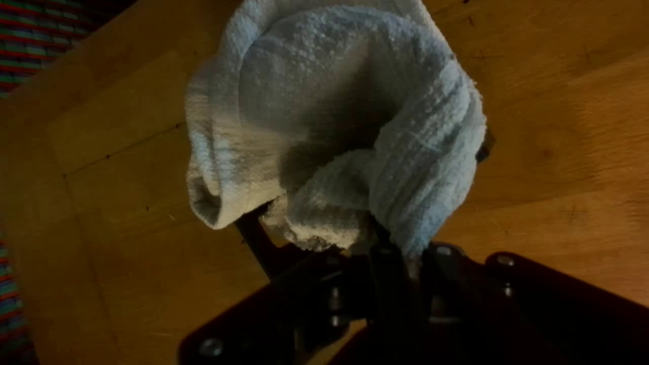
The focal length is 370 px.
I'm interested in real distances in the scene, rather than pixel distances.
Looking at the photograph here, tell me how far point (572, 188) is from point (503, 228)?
0.172 feet

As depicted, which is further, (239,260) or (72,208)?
(72,208)

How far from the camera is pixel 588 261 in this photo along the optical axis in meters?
0.26

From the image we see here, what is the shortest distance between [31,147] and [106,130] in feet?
0.59

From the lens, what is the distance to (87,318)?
0.54 meters

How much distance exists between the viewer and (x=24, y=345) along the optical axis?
787 mm

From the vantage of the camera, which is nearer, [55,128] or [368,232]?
[368,232]

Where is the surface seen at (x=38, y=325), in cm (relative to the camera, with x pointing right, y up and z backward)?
(-46.4, -22.8, -60.1)

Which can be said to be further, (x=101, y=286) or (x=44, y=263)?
(x=44, y=263)

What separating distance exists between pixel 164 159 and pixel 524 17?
1.216ft

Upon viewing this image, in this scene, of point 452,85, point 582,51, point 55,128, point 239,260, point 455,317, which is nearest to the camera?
point 455,317

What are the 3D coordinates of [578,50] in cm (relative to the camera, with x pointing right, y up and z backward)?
(16.5, 8.8, -24.3)

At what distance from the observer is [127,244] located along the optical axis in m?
0.47

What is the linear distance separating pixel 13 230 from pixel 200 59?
47.9 cm

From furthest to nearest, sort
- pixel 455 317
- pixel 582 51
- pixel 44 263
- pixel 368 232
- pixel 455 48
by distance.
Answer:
pixel 44 263
pixel 455 48
pixel 582 51
pixel 368 232
pixel 455 317

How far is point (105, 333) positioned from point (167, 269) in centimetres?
17.7

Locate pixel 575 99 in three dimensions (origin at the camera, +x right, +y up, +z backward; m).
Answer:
(0.166, 0.057, -0.248)

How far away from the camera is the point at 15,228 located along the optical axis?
0.59m

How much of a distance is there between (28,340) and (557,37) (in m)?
1.06

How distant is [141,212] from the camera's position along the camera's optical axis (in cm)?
45.3

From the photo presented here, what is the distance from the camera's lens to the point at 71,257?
535 mm

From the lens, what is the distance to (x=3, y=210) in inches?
23.88

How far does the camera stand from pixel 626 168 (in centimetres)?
24.2
